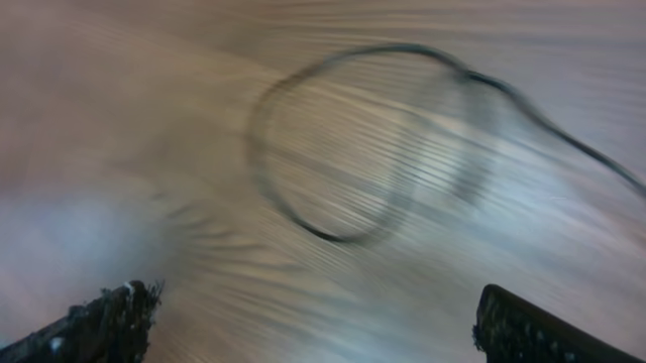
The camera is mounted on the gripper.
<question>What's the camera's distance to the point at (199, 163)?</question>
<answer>340 millimeters</answer>
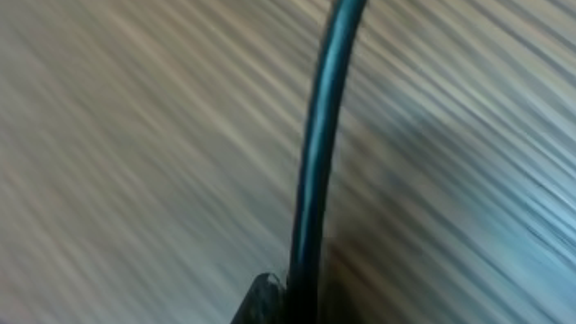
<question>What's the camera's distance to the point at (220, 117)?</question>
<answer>116 millimeters</answer>
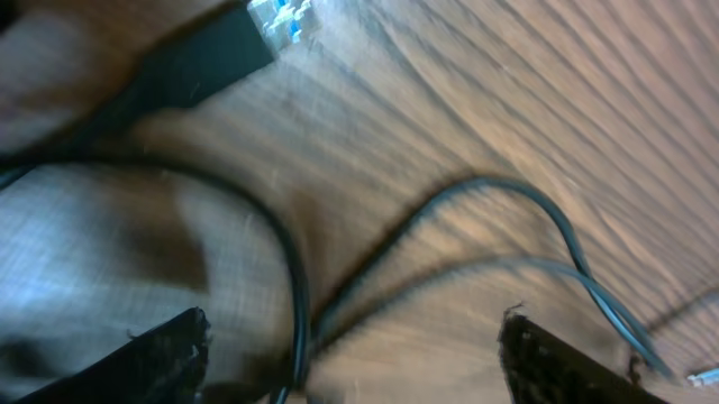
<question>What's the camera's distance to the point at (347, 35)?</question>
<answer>92 millimeters</answer>
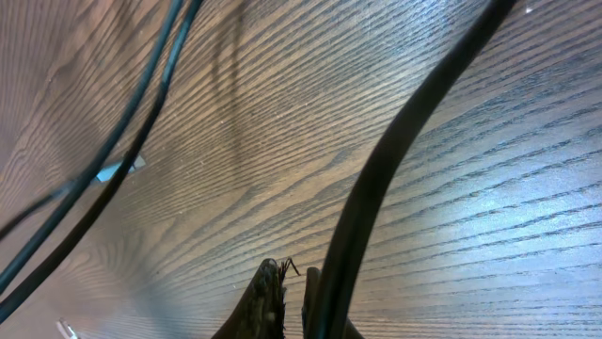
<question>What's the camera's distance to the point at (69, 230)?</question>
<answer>410 millimeters</answer>
